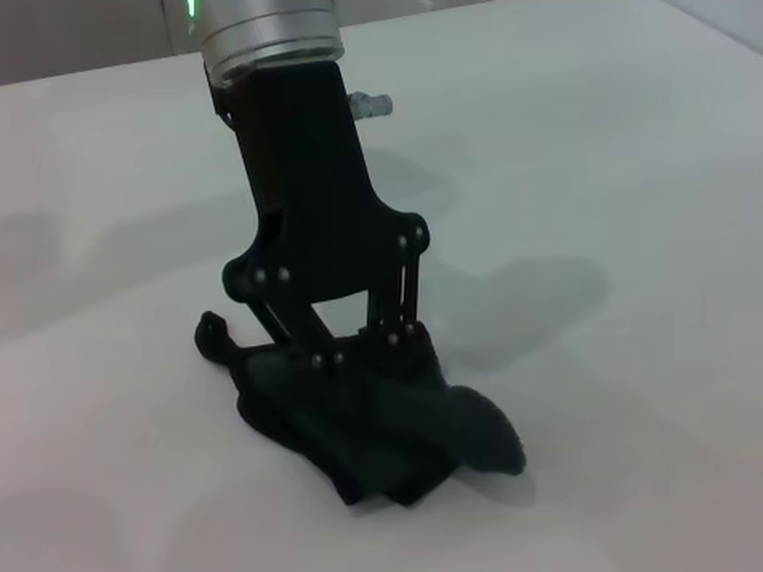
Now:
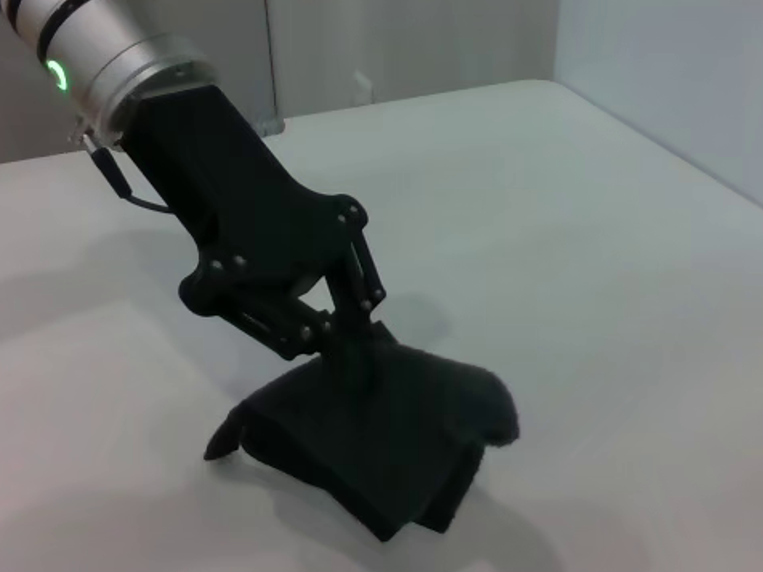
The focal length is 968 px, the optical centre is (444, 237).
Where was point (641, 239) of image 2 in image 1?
[723, 140]
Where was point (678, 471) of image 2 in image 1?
out of view
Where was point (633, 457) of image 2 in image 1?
[717, 352]
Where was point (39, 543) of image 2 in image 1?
[135, 421]
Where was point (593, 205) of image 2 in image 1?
[672, 107]
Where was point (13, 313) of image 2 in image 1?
[98, 206]
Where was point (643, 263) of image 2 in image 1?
[725, 164]
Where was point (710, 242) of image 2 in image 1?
out of view
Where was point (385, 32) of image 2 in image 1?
out of view
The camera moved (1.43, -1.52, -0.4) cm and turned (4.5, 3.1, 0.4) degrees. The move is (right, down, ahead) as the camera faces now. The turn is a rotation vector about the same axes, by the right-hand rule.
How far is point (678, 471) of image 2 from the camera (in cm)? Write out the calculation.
Same point in image 1: out of view, so can't triangulate
Estimated depth ~ 45.7 cm
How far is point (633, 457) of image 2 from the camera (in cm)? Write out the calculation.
Same point in image 1: (717, 352)
Lens distortion: small
Without the rotation = (717, 352) rotated by (-4.5, -3.1, -0.4) degrees = (665, 426)
Parallax in x = 665 - 633 = 32 px
Pixels from centre = 665 - 444 = 221 px
Depth = (focal length * move right - pixels from centre * move ahead) / parallax = (968 * 1.43 - 221 * (-0.4)) / 32 = (1384.24 - (-88.4)) / 32 = 1472.64 / 32 = 46.0 cm
